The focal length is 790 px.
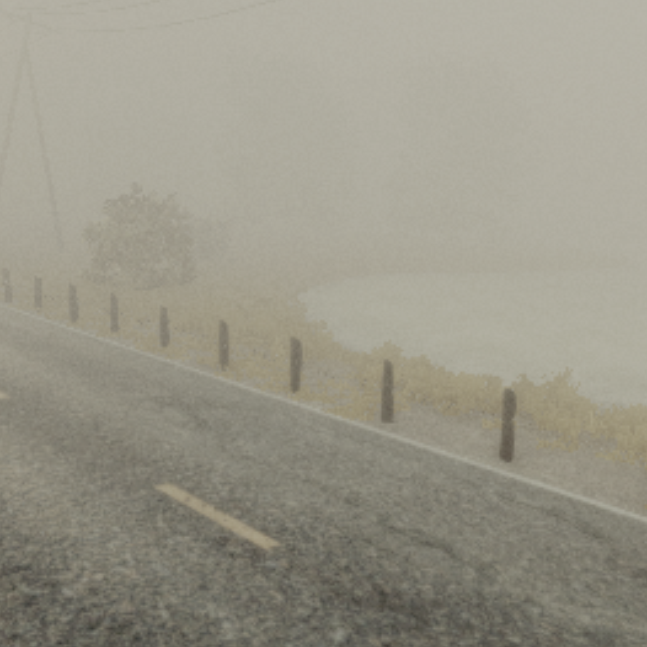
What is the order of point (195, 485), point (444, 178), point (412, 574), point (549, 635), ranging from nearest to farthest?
point (549, 635), point (412, 574), point (195, 485), point (444, 178)

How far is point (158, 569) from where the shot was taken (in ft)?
24.3

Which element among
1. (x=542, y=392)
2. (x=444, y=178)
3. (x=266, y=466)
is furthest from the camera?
(x=444, y=178)

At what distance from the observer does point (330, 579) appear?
702 cm

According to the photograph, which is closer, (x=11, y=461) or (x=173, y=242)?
(x=11, y=461)

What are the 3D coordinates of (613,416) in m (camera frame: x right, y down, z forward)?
(4.68, 1.51, 11.97)

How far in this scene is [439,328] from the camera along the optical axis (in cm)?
2524

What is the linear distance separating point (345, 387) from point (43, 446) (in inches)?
231

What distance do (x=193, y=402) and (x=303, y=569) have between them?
6.58 metres

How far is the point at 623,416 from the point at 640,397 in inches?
138

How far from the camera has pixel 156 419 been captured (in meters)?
12.3

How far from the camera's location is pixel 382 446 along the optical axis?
11.1 meters

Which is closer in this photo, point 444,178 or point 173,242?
point 173,242

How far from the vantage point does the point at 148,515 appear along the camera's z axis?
863 cm

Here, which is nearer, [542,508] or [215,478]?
[542,508]

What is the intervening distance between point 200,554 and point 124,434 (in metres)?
4.25

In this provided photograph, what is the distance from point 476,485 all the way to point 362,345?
12070 millimetres

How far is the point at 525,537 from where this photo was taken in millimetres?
7827
